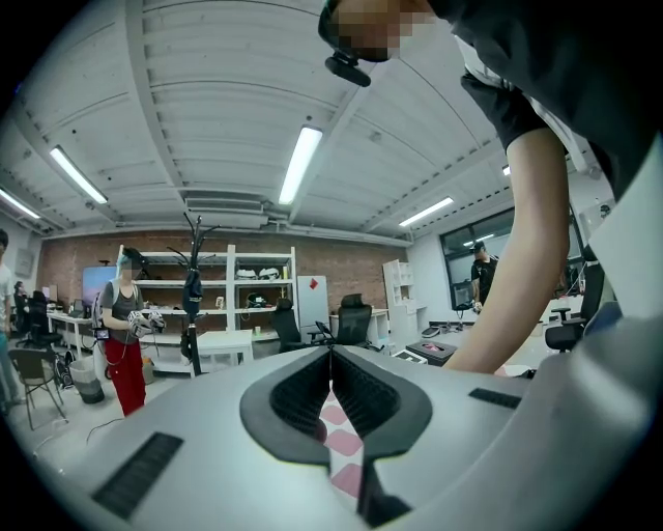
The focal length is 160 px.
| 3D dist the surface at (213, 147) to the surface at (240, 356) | 3.06 m. |
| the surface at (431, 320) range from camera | 4.18 m. |
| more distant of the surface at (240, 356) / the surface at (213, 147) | The surface at (240, 356). |
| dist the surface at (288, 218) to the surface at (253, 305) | 1.78 m. |
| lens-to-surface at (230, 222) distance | 2.58 m. |
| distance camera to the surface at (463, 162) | 1.72 m. |
